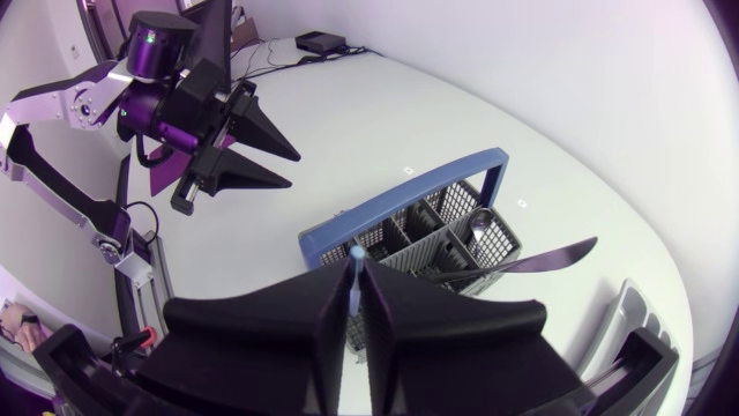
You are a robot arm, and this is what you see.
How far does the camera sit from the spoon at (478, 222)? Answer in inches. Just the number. 11.7
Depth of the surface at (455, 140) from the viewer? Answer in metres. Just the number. 0.554
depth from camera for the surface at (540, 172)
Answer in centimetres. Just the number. 47.4
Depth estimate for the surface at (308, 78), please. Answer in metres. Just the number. 0.820
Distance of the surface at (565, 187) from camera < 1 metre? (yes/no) yes
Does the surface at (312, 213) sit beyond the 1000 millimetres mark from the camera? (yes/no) no
